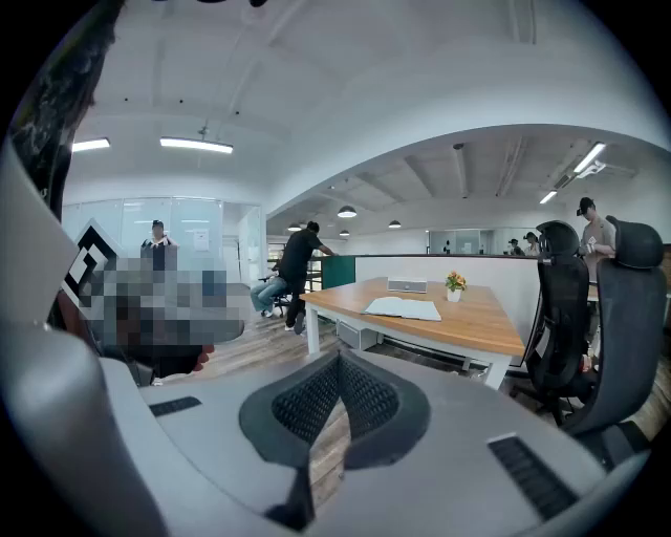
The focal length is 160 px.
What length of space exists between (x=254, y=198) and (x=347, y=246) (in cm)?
459.2

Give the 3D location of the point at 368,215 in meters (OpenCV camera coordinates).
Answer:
(1.322, -2.465, 6.730)

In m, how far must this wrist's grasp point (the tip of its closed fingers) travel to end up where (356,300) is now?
0.723

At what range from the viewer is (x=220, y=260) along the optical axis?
315.8 centimetres

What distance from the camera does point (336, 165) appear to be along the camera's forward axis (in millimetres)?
2073

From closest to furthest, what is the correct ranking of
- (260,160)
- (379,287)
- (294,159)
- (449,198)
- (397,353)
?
(379,287) < (397,353) < (294,159) < (260,160) < (449,198)

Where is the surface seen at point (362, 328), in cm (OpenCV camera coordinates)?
(23.9, 58.3, 154.4)

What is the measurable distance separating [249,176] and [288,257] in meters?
2.889

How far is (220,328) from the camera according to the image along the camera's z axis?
0.396ft

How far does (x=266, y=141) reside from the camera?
2.633 metres

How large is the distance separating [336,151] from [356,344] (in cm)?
261.7

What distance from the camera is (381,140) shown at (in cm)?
154.5

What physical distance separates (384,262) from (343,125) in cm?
214.5

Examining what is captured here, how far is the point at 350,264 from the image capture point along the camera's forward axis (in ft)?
6.531

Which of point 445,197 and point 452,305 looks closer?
point 452,305

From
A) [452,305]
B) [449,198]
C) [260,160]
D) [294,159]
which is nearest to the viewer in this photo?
[452,305]

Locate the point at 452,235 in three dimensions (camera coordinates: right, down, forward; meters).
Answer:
(4.233, -1.335, 5.101)

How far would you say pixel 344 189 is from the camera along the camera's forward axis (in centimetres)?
486.2

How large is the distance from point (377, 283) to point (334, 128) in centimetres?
247.1

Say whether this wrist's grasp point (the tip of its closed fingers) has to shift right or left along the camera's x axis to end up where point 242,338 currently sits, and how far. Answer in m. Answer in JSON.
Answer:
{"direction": "left", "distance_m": 1.312}

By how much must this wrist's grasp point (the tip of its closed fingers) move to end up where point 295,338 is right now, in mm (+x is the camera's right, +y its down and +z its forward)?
(-578, 849, 1896)

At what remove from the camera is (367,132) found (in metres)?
1.644

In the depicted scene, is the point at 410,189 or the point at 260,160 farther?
the point at 410,189

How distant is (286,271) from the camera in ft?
6.439

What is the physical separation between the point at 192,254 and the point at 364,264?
3.502m

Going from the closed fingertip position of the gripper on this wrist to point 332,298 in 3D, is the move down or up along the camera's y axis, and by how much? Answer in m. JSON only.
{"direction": "down", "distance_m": 0.098}

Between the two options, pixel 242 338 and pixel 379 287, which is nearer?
pixel 379 287
